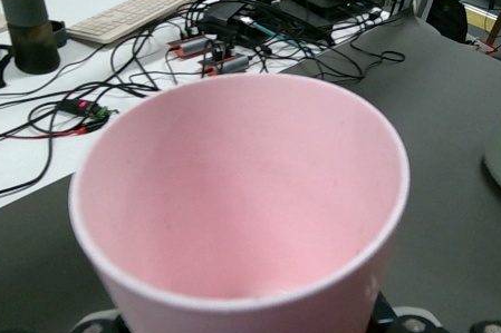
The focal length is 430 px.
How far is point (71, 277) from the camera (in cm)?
51.4
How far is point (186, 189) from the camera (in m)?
0.136
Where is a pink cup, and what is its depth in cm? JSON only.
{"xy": [238, 204], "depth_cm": 15.1}
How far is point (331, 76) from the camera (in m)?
0.978
